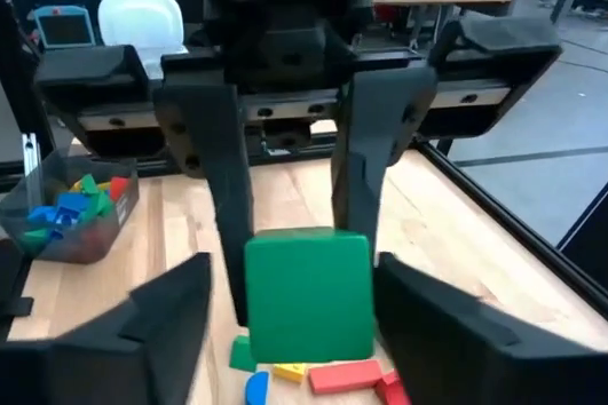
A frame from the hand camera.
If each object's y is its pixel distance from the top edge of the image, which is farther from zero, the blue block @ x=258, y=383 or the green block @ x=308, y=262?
The blue block
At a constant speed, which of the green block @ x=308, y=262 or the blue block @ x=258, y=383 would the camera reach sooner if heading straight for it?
The green block
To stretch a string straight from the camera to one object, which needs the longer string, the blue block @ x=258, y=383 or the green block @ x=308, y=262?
The blue block
